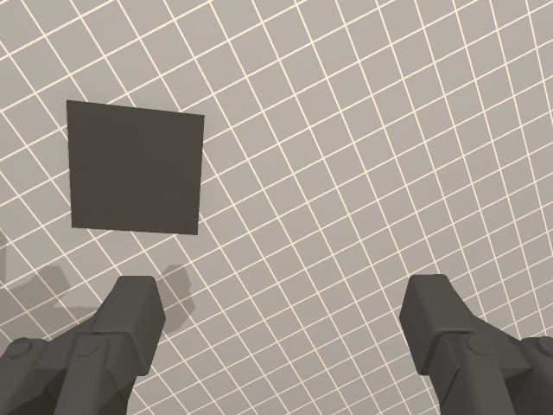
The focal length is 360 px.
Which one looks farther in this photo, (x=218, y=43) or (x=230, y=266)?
(x=230, y=266)

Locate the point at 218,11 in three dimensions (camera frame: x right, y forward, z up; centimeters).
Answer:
(-3.7, 22.5, 12.3)

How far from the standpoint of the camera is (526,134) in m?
0.276

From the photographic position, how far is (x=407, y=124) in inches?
10.29

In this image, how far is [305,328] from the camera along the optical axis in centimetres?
30.0

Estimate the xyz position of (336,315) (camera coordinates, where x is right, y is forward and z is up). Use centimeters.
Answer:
(5.0, 30.1, -9.0)

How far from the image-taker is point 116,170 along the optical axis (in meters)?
0.241

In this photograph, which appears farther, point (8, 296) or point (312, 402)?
point (312, 402)

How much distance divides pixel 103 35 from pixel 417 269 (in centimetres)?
28.4

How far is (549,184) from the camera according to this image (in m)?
0.291

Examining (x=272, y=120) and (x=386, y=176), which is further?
(x=386, y=176)

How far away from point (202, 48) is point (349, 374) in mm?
290

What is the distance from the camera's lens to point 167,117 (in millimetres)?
236

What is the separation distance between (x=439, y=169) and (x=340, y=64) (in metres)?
0.111

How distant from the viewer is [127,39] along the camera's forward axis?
223 mm

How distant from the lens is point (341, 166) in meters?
0.264

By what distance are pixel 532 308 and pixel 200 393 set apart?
306 mm
